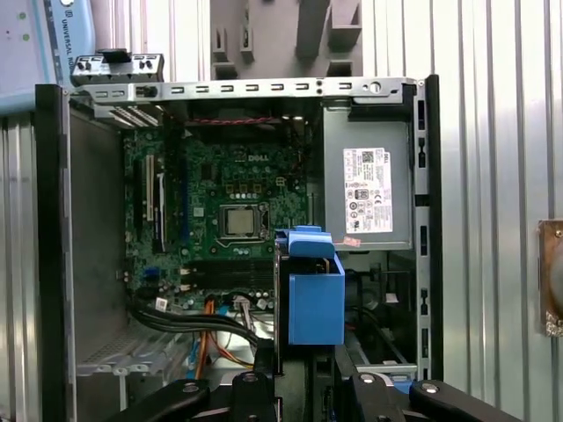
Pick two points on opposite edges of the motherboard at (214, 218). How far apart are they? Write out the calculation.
True size ≈ 24.0 cm
Edge pixels: (126, 219), (306, 217)
Size in pixels = √((306 − 126)² + (219 − 217)²) = 180 px
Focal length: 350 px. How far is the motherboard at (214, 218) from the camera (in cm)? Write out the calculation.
Depth = focal length × true size / size in pixels = 350 × 24.0 / 180 = 46.7 cm
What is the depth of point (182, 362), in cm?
38.8
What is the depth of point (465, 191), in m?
0.475
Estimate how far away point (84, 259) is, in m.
0.373
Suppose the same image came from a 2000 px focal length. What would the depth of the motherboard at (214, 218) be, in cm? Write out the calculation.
Depth = focal length × true size / size in pixels = 2000 × 24.0 / 180 = 266.7 cm
